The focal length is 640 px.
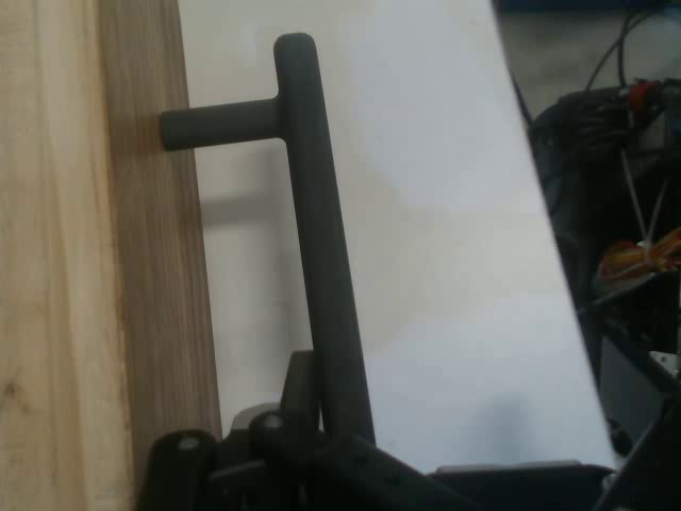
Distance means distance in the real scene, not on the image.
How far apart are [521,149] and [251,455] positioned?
205mm

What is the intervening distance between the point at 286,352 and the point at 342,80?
12.6cm

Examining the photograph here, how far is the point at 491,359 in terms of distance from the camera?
26.3 cm

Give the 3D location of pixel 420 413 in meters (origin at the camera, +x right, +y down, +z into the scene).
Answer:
(0.032, 0.064, 0.258)

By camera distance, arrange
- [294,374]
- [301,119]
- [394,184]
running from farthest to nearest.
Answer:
[394,184] → [301,119] → [294,374]

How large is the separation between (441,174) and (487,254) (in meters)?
0.041

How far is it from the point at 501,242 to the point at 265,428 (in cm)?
17.7

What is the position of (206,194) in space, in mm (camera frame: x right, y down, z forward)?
(-59, -27, 284)

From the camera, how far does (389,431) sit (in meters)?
0.257

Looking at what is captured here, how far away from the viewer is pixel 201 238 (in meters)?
0.271

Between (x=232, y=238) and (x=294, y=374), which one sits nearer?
(x=294, y=374)

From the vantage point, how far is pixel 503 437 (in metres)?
0.255

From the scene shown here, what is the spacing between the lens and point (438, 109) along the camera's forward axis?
0.952 ft

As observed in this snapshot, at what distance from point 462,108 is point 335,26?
2.80 inches

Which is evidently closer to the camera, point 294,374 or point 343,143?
point 294,374

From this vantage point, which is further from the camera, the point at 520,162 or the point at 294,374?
the point at 520,162

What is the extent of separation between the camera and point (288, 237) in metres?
0.278

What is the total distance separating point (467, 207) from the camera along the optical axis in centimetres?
27.9

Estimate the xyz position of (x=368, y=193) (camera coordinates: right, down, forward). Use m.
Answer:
(0.012, -0.027, 0.282)

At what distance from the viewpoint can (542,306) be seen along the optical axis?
26.8 cm

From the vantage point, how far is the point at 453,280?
27.1cm

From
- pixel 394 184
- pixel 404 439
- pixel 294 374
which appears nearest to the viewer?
pixel 294 374
